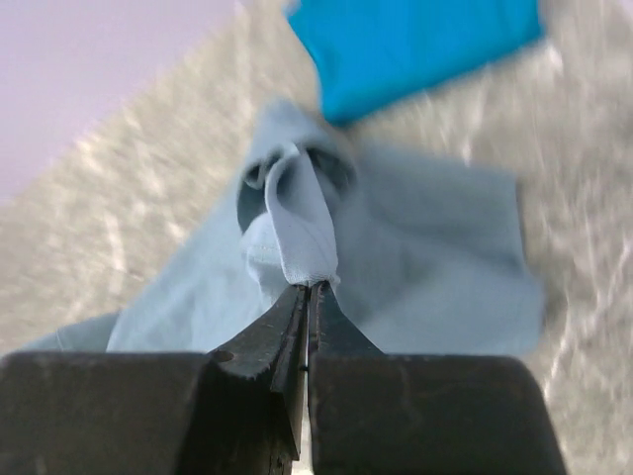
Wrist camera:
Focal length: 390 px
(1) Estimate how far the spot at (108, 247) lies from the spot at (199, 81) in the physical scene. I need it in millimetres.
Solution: I get 277 mm.
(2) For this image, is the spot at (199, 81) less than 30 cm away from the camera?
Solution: No
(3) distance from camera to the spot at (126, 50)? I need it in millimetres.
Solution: Around 545 mm.
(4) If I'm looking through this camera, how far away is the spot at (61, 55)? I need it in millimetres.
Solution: I'd say 523 mm.
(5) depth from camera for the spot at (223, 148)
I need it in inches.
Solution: It's about 19.6 in away.
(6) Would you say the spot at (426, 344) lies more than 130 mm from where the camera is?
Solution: Yes
